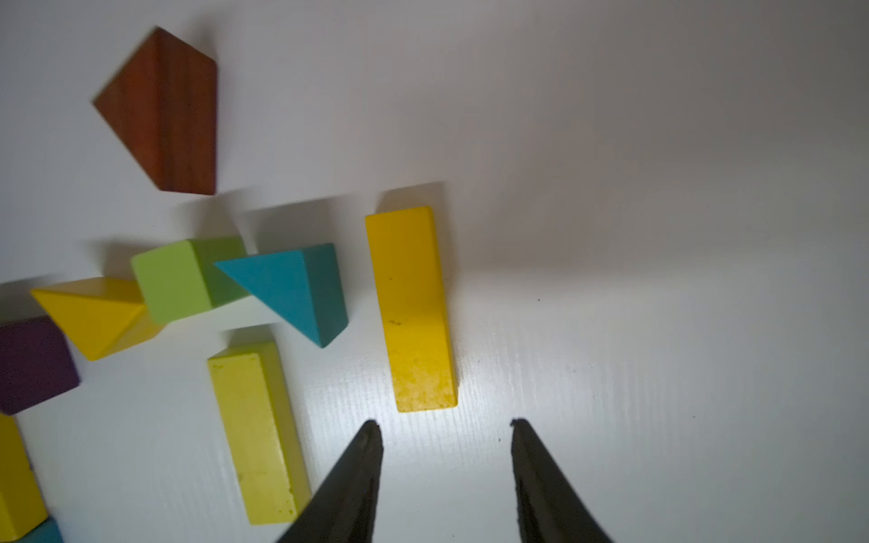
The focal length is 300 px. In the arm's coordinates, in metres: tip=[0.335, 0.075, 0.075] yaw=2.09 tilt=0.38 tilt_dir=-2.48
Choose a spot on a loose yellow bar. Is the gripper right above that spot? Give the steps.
Loose yellow bar: pixel (413, 306)
Where the gripper would land: (449, 369)
Offset right in the image ≈ -0.017 m
Offset up in the image ≈ 0.028 m
Image right, in the arm's axes = (cos(yaw), sin(yaw)) = (cos(2.09), sin(2.09)) = (-0.496, 0.868)
Image up, in the arm's axes = (-sin(yaw), cos(yaw)) = (-0.868, -0.496)
Move = offset right · image right + offset up · image up = -0.017 · (-0.496, 0.868) + 0.028 · (-0.868, -0.496) = (-0.016, -0.029) m
Target = tip + move = (0.335, 0.075) + (-0.016, -0.029) = (0.319, 0.046) m
Distance to move = √((-0.016)² + (-0.029)²) = 0.033 m
Lined up (within 0.02 m)? 0.033 ≥ 0.02, so no
